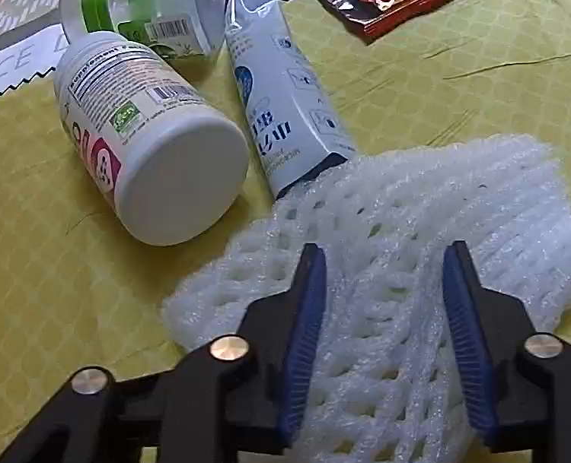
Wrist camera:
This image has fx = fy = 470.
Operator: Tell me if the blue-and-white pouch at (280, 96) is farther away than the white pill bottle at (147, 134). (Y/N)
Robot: Y
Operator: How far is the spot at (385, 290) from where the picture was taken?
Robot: 11.5 cm
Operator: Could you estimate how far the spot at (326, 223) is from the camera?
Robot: 12.9 cm
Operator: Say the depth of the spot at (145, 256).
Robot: 15.8 cm
